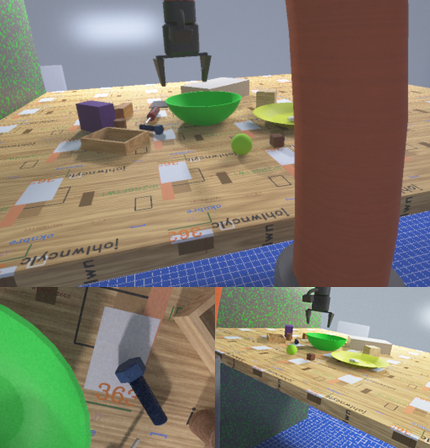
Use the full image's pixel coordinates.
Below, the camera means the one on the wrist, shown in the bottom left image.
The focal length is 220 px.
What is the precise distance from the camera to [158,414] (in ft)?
0.60

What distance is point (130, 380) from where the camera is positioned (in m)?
0.17

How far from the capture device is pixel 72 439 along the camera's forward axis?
0.15m

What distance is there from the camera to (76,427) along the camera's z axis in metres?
0.14

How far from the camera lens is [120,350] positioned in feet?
0.59

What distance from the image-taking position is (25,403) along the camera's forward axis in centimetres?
17.0

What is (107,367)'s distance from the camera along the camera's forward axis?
0.18 m

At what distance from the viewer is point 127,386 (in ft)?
0.62
